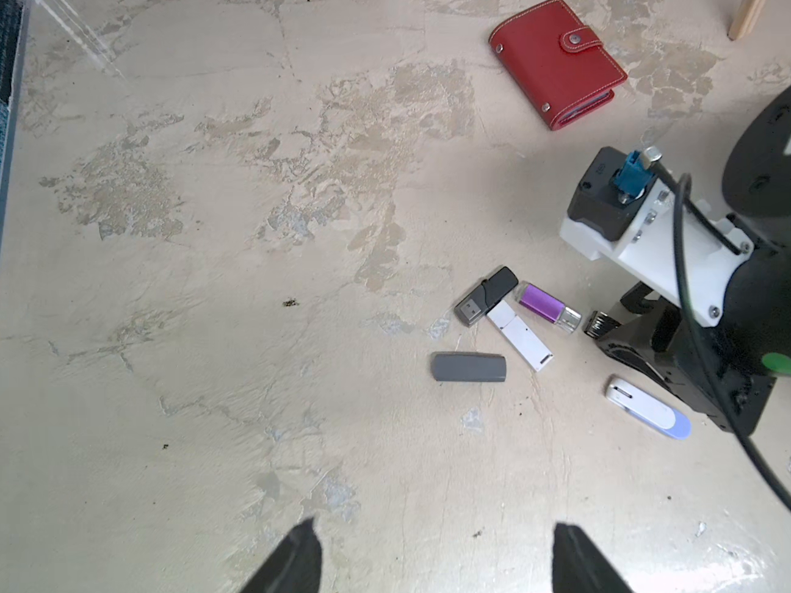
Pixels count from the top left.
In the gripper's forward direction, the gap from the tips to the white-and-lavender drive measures 0.173 meters.
